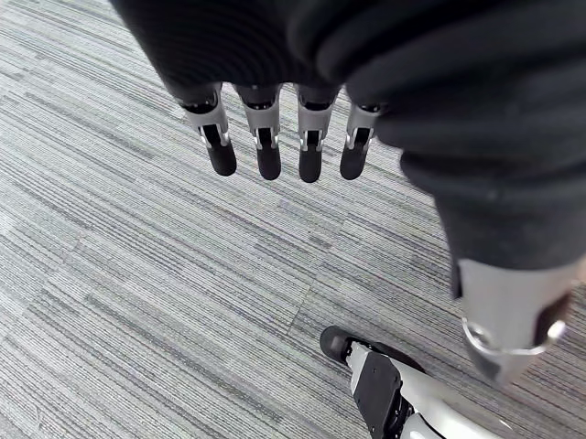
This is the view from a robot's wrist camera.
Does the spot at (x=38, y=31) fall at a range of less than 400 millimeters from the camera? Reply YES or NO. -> NO
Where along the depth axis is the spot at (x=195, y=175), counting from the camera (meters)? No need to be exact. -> Maybe 0.63 meters.
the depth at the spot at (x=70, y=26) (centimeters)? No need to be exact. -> It's about 82 centimeters away.
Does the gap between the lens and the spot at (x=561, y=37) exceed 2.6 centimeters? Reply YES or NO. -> YES
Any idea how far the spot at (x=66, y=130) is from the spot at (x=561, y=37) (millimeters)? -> The distance is about 912 millimeters.
